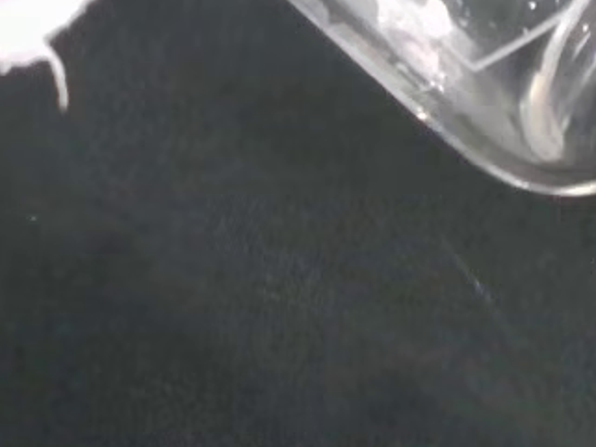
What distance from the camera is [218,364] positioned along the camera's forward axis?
0.23 metres

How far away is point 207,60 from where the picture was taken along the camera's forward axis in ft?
0.84

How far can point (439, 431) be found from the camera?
24.6 cm

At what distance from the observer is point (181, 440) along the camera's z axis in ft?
0.74

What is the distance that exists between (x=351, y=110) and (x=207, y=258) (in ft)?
0.17

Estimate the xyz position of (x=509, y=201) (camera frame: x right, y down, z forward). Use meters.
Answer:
(0.049, -0.005, 0.269)

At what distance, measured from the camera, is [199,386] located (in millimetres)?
232

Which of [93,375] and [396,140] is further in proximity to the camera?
[396,140]

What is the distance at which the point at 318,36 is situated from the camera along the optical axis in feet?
0.87

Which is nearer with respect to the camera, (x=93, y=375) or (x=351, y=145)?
(x=93, y=375)

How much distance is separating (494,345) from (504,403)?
0.01 meters

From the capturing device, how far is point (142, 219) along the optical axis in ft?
0.78

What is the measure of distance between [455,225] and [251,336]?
0.186ft

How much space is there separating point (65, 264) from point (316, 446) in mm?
63

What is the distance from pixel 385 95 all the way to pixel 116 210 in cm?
7.1

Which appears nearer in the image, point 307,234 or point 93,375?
point 93,375

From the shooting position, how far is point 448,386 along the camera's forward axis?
9.84 inches

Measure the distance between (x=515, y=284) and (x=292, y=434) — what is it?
0.07m

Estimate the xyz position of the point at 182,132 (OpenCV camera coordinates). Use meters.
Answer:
(-0.025, -0.020, 0.248)

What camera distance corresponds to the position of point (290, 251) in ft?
0.81

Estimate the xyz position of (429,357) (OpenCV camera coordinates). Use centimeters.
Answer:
(2.8, 2.9, 25.1)
